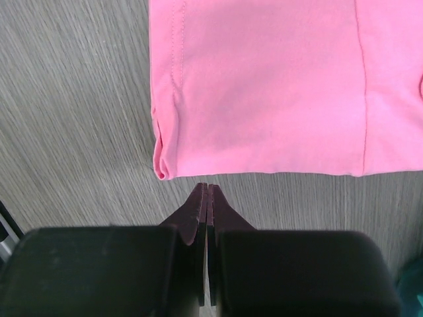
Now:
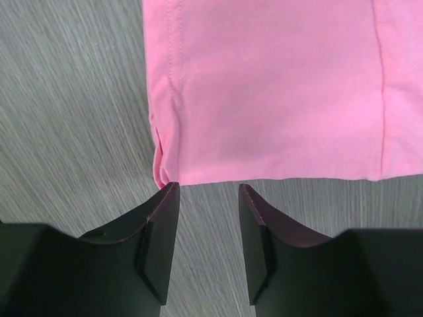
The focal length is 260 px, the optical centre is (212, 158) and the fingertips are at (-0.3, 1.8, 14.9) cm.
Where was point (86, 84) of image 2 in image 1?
[93, 79]
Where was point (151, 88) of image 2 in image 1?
[154, 84]
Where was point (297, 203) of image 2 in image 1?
[286, 196]
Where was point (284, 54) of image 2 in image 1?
[277, 56]
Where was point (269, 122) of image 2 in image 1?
[262, 119]
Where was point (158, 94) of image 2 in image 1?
[160, 89]
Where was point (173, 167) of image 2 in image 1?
[172, 159]
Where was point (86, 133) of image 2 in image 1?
[91, 124]
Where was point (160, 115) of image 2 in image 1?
[162, 110]
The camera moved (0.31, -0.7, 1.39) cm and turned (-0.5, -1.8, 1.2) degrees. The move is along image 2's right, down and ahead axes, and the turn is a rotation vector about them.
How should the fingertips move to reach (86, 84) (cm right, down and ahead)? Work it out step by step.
In image 1: (93, 79)
Lens distortion: small
Corrected for the turn = (93, 79) rotated by (0.5, 1.8, -1.2) degrees = (101, 80)
Disparity in x = 101 - 86 = 15 px
Pixels from centre = 101 - 212 = -111 px
Depth = (focal length · move right - pixels from centre · move ahead) / disparity = (260 · 0.31 - (-111) · 1.39) / 15 = (80.6 - (-154.29)) / 15 = 234.89 / 15 = 15.7 cm
Right of the camera = (x - centre x) · depth / focal length = (86 - 212) · 15.7 / 260 = -7.6 cm
Down from the camera = (y - centre y) · depth / focal length = (84 - 158) · 15.7 / 260 = -4.5 cm
Offset = (right, down, depth) - fingertips = (-7.6, -4.5, 15.7) - (-0.3, 1.8, 14.9) = (-7.3, -6.3, 0.8) cm
Between the fingers? no
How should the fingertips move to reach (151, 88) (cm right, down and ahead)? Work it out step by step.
In image 1: (154, 84)
Lens distortion: small
Corrected for the turn = (154, 84) rotated by (0.5, 1.8, -1.2) degrees = (161, 83)
Disparity in x = 161 - 151 = 10 px
Pixels from centre = 161 - 212 = -51 px
Depth = (focal length · move right - pixels from centre · move ahead) / disparity = (260 · 0.31 - (-51) · 1.39) / 10 = (80.6 - (-70.89)) / 10 = 151.49 / 10 = 15.1 cm
Right of the camera = (x - centre x) · depth / focal length = (151 - 212) · 15.1 / 260 = -3.5 cm
Down from the camera = (y - centre y) · depth / focal length = (88 - 158) · 15.1 / 260 = -4.1 cm
Offset = (right, down, depth) - fingertips = (-3.5, -4.1, 15.1) - (-0.3, 1.8, 14.9) = (-3.2, -5.9, 0.2) cm
Between the fingers? no
